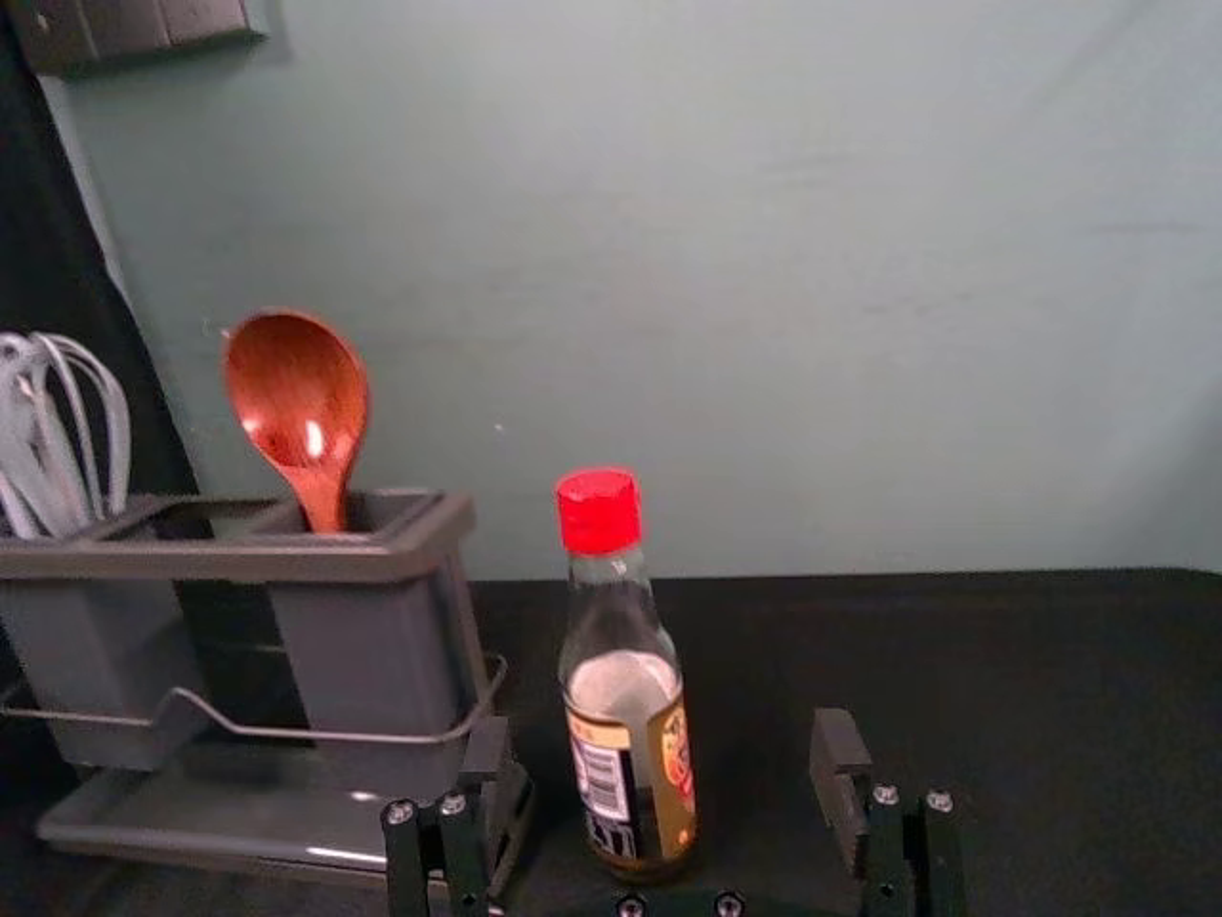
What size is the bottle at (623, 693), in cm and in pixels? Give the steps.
True span ~ 16.4 cm
Edges: (585, 471), (655, 876)
Apparent span = sqrt((655 - 585)**2 + (876 - 471)**2) = 411 px
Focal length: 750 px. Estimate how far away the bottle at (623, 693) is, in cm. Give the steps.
Distance = focal length * true span / apparent span = 750 * 16.4 / 411 = 29.9 cm
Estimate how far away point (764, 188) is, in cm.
73.6
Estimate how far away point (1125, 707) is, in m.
0.377
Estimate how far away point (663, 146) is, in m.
0.738
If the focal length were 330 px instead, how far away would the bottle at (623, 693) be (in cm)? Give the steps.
Distance = focal length * true span / apparent span = 330 * 16.4 / 411 = 13.2 cm
